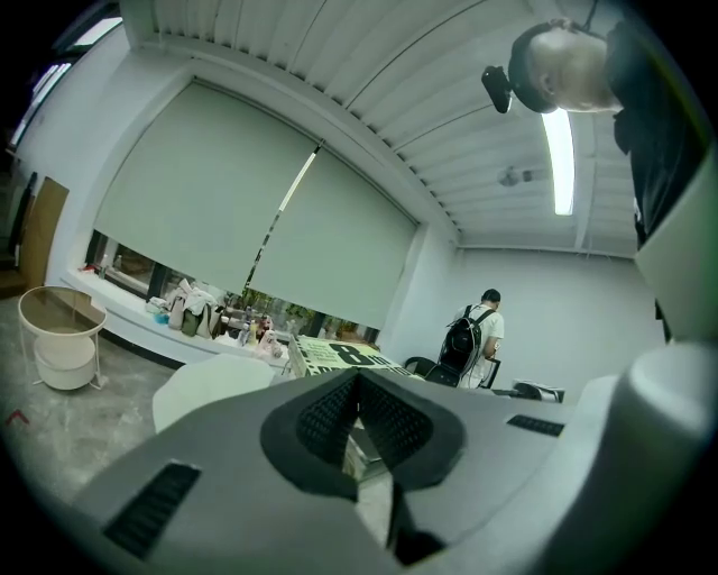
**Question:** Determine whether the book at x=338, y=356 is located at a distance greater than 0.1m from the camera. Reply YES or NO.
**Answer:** YES

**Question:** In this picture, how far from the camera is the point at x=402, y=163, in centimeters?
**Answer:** 176.8cm, roughly.

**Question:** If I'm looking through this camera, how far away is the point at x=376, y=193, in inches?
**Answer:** About 78.7in.

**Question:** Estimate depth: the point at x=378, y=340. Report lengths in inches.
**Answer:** Approximately 93.0in.

